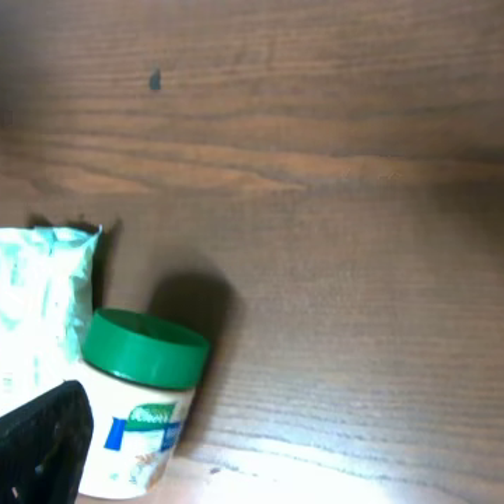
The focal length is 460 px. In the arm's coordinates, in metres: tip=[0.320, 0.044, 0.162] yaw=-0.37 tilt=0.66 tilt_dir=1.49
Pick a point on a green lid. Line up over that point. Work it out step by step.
Green lid: at (149, 350)
Where the gripper would land: (376, 370)
Gap right in the picture ≈ -0.107 m
Gap up in the picture ≈ 0.010 m
Picture right, in the arm's axes = (cos(yaw), sin(yaw)) = (cos(-0.37), sin(-0.37)) = (0.932, -0.362)
Picture up, in the arm's axes = (-sin(yaw), cos(yaw)) = (0.362, 0.932)
Move = gap right · picture right + gap up · picture up = -0.107 · (0.932, -0.362) + 0.010 · (0.362, 0.932) = (-0.096, 0.048) m
Goal = tip + move = (0.320, 0.044) + (-0.096, 0.048) = (0.224, 0.092) m
Length of the move = √((-0.096)² + 0.048²) = 0.107 m
Lined up before the move (within 0.02 m)? 0.107 ≥ 0.02, so no
